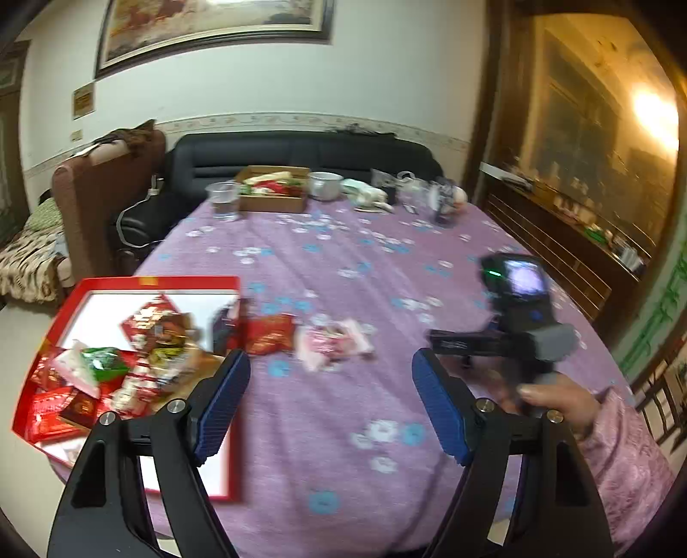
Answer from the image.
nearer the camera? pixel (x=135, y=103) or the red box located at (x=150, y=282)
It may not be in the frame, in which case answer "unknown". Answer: The red box located at (x=150, y=282).
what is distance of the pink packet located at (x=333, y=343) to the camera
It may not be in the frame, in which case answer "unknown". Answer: 27.5cm.
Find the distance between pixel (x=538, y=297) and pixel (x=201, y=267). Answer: 44.8cm.
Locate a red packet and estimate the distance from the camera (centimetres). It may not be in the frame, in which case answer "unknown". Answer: (x=269, y=334), 27.6cm
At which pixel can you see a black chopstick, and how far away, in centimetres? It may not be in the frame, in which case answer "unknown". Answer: unknown
